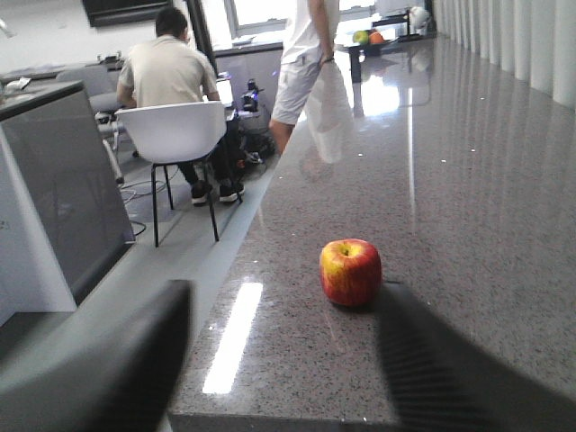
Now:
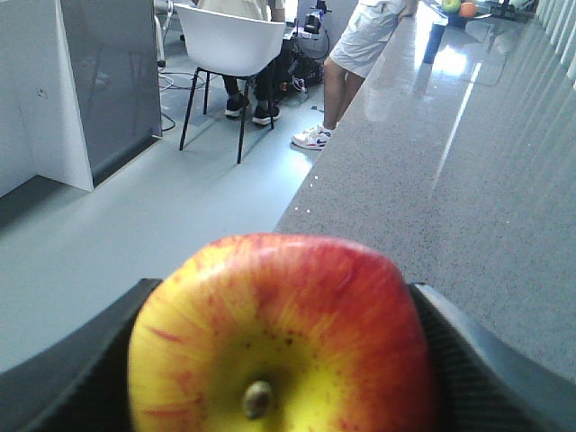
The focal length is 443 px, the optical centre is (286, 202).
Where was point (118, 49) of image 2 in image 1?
[71, 166]
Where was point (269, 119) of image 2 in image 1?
[235, 194]
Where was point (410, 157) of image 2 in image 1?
[364, 142]
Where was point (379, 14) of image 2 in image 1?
[302, 67]
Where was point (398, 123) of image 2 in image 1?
[344, 124]
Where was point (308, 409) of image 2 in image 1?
out of view
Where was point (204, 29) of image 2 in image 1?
[149, 125]
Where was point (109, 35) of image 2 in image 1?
[59, 154]
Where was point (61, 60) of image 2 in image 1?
[17, 186]
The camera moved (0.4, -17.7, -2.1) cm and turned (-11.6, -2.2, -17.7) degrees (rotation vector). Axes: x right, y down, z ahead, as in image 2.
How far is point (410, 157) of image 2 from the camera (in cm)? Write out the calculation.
Same point in image 1: (364, 142)
Lens distortion: small
Without the rotation = (364, 142) rotated by (11.6, 2.2, 17.7) degrees = (415, 79)
Parallax in y = 79 - 157 = -78 px
Pixels from centre = 79 - 202 = -123 px
Depth = (focal length · move down - pixels from centre · move ahead) / parallax = (443 · (-17.7) - (-123) · (-2.1)) / (-78) = (-7841.1 - 258.3) / (-78) = -8099.4 / (-78) = 103.8 cm
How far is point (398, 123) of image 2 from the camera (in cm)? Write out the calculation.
Same point in image 1: (344, 124)
Lens distortion: small
Without the rotation = (344, 124) rotated by (11.6, 2.2, 17.7) degrees = (401, 53)
Parallax in y = 53 - 123 = -70 px
Pixels from centre = 53 - 202 = -149 px
Depth = (focal length · move down - pixels from centre · move ahead) / parallax = (443 · (-17.7) - (-149) · (-2.1)) / (-70) = (-7841.1 - 312.9) / (-70) = -8154 / (-70) = 116.5 cm
